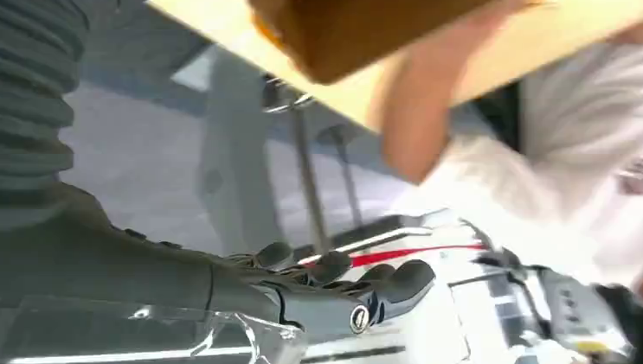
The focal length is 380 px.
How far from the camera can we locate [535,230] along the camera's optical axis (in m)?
0.573

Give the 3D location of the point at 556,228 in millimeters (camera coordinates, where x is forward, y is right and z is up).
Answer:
(571, 363, -72)

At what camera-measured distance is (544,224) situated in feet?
1.869

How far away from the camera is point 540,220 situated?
0.569 metres

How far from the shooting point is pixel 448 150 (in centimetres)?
53.8

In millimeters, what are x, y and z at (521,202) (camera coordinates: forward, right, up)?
(565, 304, -32)

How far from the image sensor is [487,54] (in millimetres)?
486

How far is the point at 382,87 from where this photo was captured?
0.500m

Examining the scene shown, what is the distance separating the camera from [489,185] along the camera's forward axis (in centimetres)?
55.5

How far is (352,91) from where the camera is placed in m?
0.495

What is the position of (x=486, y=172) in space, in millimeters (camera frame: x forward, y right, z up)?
(551, 244, 14)

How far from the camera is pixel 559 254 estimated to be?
23.23 inches
